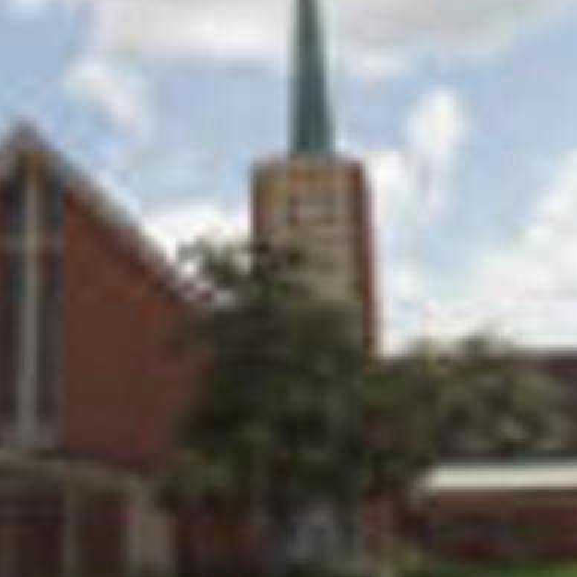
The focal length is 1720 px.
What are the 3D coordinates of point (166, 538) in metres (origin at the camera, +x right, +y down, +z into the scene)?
(-2.74, 5.62, 38.65)

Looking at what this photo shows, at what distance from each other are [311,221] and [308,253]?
1823 centimetres

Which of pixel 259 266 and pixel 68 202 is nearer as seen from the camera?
pixel 259 266

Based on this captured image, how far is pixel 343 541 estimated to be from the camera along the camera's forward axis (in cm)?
3898

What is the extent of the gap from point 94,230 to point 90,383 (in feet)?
11.8

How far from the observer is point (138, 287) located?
1580 inches

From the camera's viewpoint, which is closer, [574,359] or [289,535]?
[289,535]

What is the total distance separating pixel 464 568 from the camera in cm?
3460

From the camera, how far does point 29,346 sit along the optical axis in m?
40.4

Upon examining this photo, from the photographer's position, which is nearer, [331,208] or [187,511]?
[187,511]

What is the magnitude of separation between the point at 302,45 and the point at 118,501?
103 feet

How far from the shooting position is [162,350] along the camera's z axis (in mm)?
39583

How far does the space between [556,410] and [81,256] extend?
16.5 metres

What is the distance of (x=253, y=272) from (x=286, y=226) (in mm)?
18980

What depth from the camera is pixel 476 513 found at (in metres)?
41.9

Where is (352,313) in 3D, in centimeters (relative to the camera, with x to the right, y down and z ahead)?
(124, 48, 3356)

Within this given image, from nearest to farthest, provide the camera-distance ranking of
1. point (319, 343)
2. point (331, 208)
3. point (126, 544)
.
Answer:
point (319, 343), point (126, 544), point (331, 208)

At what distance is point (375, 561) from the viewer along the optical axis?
40165 millimetres

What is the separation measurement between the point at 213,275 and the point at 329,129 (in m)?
31.8

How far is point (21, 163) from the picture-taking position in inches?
1603

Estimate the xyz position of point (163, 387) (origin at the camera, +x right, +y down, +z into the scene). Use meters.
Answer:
(-2.89, 2.30, 39.77)

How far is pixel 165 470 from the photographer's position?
109ft

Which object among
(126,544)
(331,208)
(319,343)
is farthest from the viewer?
(331,208)
